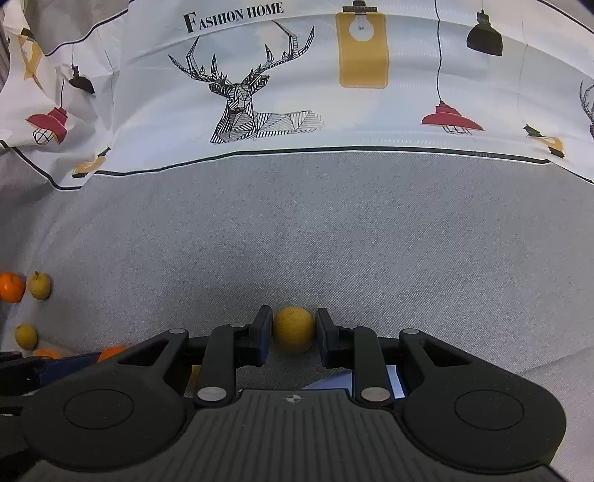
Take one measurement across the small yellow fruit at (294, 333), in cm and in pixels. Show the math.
True span ≈ 2.4 cm
Opposite edges: (294, 306), (294, 354)
Span in the image = 354 - 306 = 48 px
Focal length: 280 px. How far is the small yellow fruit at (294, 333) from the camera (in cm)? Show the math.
Depth = focal length × true span / span in the image = 280 × 2.4 / 48 = 14.0 cm
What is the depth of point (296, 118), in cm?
29.0
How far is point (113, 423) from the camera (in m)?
0.04
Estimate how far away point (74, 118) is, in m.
0.28
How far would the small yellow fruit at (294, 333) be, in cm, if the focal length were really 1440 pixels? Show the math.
Depth = focal length × true span / span in the image = 1440 × 2.4 / 48 = 72.0 cm
